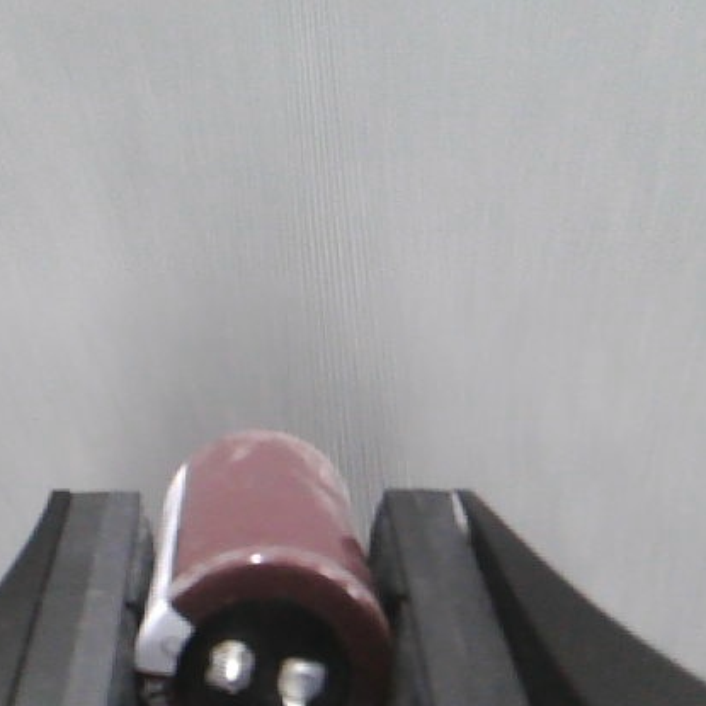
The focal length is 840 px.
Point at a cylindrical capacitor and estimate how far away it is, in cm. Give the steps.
Position in the image: (262, 645)
Edge pixels: (150, 595), (373, 595)
Apparent span = 373 − 150 = 223 px
True span ≈ 2.5 cm
Distance = focal length × true span ÷ apparent span = 840 × 2.5 ÷ 223 = 9.4 cm
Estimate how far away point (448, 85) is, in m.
0.335
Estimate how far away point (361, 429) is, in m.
0.290
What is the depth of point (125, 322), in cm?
30.3
